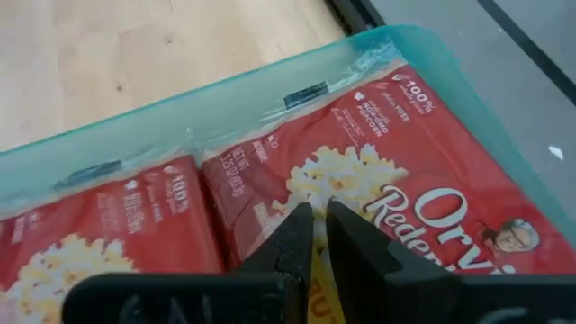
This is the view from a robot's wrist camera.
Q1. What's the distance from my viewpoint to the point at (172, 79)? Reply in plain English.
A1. By my estimate, the point at (172, 79) is 20.2 cm from the camera.

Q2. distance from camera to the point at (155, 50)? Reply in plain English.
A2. The point at (155, 50) sits 21.1 cm from the camera.

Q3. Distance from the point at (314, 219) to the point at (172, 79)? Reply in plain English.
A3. The straight-line distance between the point at (172, 79) and the point at (314, 219) is 15.2 cm.

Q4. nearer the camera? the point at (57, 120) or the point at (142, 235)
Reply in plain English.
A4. Comparing the point at (57, 120) with the point at (142, 235), the nearer to the camera is the point at (142, 235).

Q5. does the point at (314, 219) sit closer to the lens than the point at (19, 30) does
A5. yes

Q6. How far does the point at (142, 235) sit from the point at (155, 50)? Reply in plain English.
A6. The direct distance between the point at (155, 50) and the point at (142, 235) works out to 15.4 cm.

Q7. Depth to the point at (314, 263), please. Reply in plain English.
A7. The point at (314, 263) appears at a camera distance of 10.3 cm.

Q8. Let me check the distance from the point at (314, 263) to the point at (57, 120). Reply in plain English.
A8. Measured in 3D, the distance from the point at (314, 263) to the point at (57, 120) is 19.8 cm.

